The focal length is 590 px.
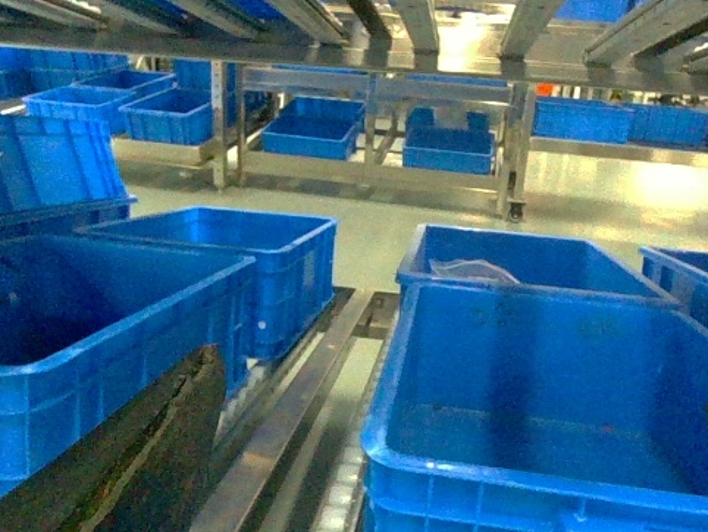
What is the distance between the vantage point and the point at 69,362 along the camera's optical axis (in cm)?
41.4

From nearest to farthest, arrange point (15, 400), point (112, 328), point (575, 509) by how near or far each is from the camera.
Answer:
point (575, 509)
point (15, 400)
point (112, 328)

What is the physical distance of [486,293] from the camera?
0.71 meters

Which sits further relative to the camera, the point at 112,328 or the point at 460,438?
the point at 460,438

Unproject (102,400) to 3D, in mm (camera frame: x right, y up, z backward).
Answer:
(-192, -103, -462)

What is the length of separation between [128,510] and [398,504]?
258 mm

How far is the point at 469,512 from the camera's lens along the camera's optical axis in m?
0.31

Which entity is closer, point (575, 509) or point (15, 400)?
point (575, 509)

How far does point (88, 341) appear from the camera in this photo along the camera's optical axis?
442 millimetres

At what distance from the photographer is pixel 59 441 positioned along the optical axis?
16.58 inches

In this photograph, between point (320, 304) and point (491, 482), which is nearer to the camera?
point (491, 482)

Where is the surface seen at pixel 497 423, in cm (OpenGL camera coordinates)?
(18.1, -19.9, -73.3)

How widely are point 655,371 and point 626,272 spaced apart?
0.19 meters

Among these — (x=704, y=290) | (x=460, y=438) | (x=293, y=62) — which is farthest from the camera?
(x=293, y=62)

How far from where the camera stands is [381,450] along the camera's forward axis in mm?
321

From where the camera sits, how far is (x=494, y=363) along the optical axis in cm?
73.1

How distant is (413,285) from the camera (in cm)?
71.4

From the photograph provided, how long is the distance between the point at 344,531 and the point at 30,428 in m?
0.28

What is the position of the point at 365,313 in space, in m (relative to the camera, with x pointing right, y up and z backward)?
(0.021, -0.085, -1.054)

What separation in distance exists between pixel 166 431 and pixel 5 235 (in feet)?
3.13

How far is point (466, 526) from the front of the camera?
309mm

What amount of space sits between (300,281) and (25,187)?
19.37 inches

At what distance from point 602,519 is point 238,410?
511mm
